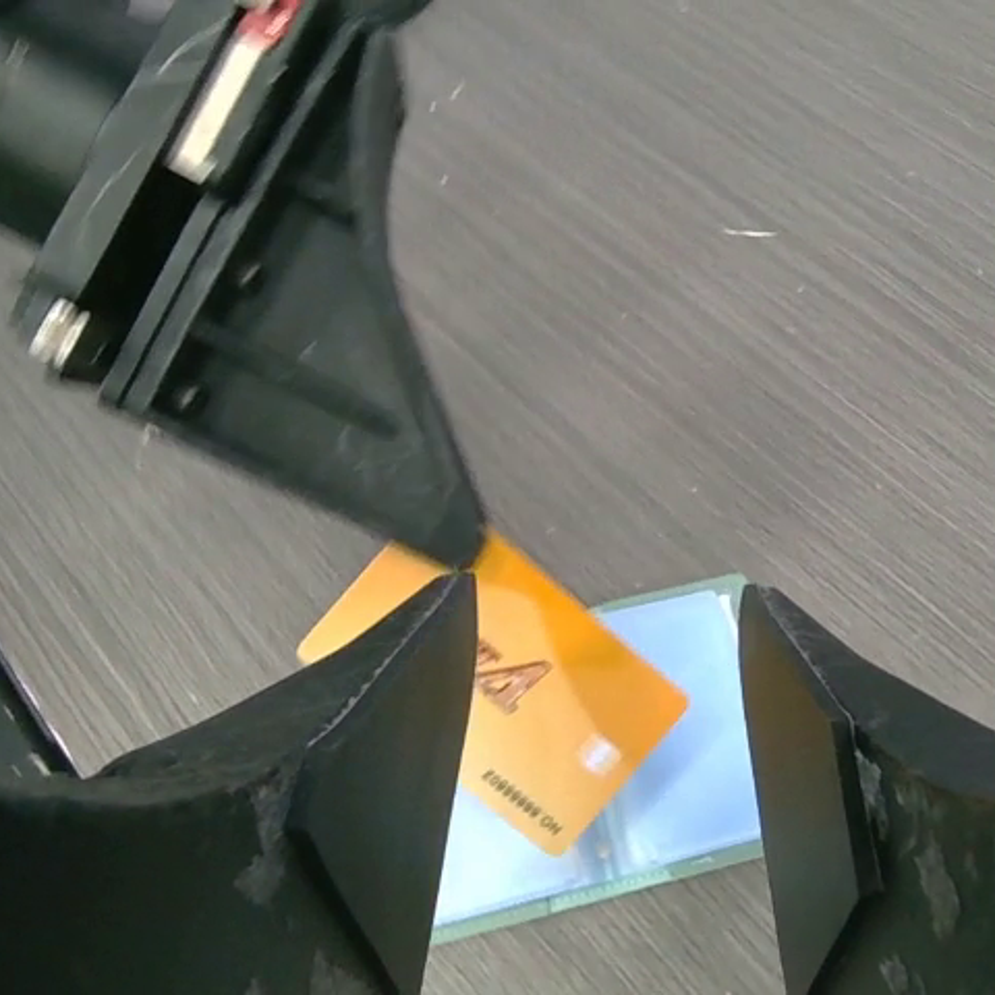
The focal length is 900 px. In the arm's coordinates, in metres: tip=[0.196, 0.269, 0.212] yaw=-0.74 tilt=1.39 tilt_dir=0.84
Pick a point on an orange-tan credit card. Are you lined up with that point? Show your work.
Orange-tan credit card: at (577, 709)
Going straight down, the gripper lands at: (623, 732)
Gap right in the picture ~ -0.010 m
Gap up in the picture ~ 0.004 m
Picture right, in the arm's axes = (cos(yaw), sin(yaw)) = (cos(-0.74), sin(-0.74)) = (0.738, -0.674)
Picture up, in the arm's axes = (-sin(yaw), cos(yaw)) = (0.674, 0.738)
Move = gap right * picture right + gap up * picture up = -0.010 * (0.738, -0.674) + 0.004 * (0.674, 0.738) = (-0.005, 0.010) m
New position = tip + move = (0.196, 0.269) + (-0.005, 0.010) = (0.191, 0.279) m
Distance to move = sqrt((-0.005)**2 + 0.010**2) = 0.011 m
Lined up (within 0.02 m)? 0.011 < 0.02, so yes
